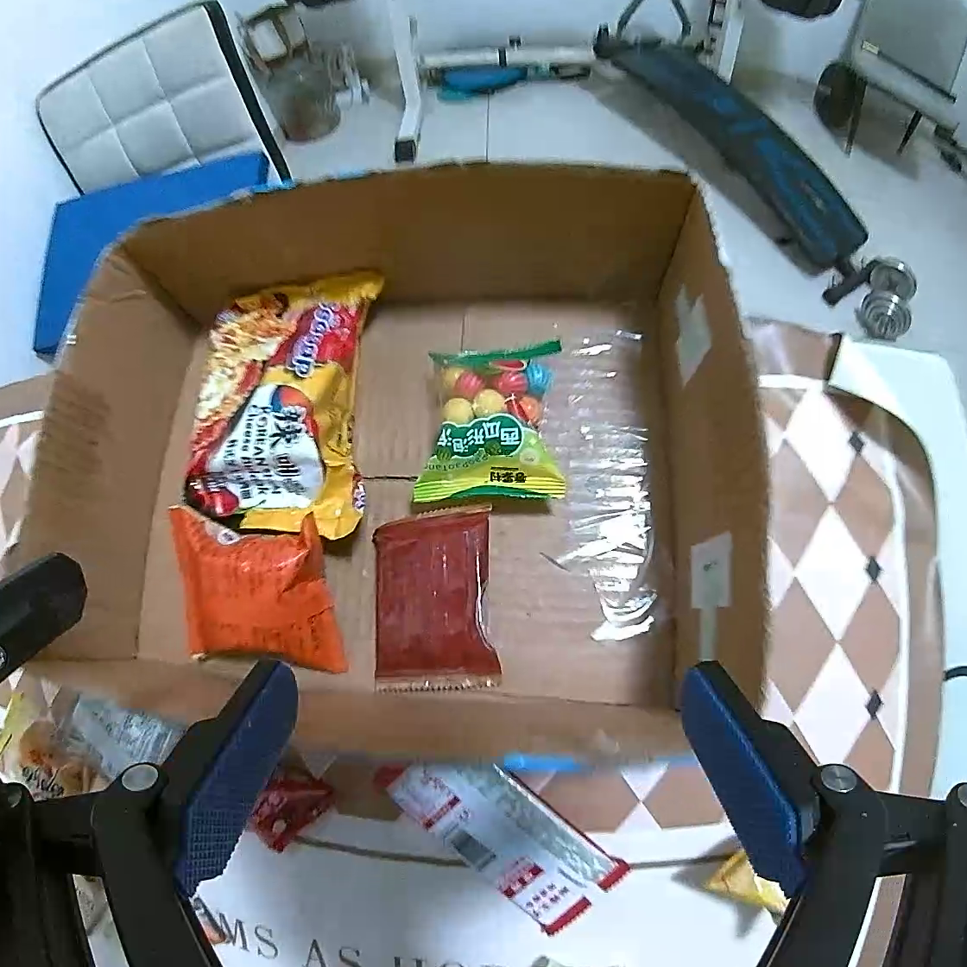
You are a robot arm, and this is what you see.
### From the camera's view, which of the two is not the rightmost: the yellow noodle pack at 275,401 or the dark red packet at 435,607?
the yellow noodle pack

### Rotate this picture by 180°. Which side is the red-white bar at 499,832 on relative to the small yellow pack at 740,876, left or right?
right

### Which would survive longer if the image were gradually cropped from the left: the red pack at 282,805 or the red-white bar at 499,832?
the red-white bar

